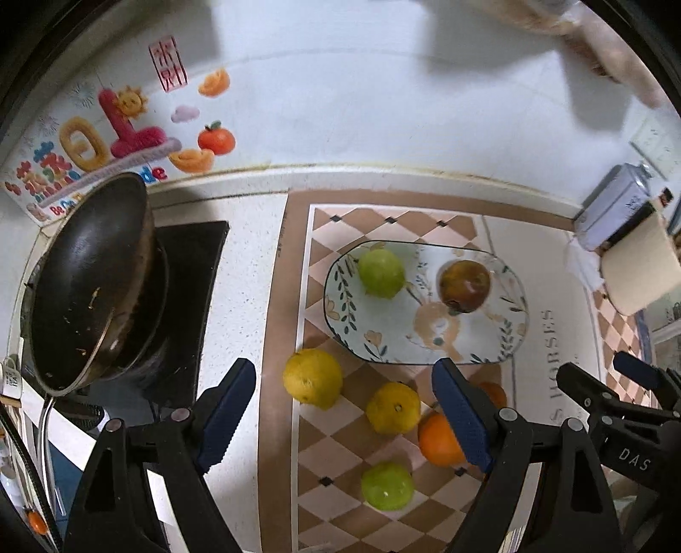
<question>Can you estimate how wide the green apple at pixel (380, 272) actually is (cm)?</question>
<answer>About 6.1cm, judging by the image.</answer>
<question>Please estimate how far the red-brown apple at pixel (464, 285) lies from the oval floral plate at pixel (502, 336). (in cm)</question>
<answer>roughly 10.0cm</answer>
